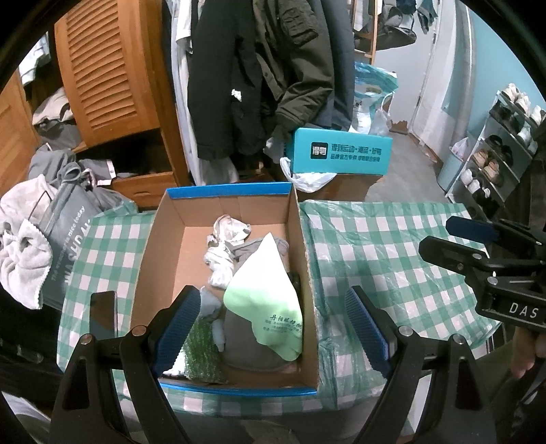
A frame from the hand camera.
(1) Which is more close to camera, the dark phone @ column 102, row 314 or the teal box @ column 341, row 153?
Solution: The dark phone
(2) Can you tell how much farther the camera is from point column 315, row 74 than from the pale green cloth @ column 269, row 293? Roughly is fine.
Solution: Approx. 16 cm
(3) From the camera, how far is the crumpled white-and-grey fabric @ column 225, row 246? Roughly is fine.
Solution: Approx. 35 cm
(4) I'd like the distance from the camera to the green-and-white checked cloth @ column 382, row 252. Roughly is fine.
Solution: Approx. 40 cm
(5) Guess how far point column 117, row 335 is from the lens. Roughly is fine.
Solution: Approx. 28 cm
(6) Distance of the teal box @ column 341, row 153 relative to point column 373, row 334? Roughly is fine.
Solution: Approx. 60 cm
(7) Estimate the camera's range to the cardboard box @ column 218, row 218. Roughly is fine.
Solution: Approx. 38 cm
